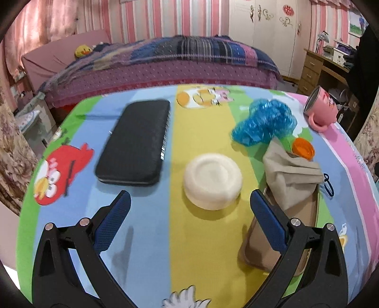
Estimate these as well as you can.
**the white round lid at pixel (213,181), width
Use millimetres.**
~56 mm

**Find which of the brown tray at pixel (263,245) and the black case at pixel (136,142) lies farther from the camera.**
the black case

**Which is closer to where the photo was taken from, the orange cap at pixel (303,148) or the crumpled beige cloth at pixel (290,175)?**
the crumpled beige cloth

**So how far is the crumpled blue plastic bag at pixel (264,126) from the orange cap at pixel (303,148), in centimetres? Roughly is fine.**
~8 cm

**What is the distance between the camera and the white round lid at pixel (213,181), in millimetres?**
~131 mm

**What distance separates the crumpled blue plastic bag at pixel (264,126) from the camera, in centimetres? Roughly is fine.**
~16 cm

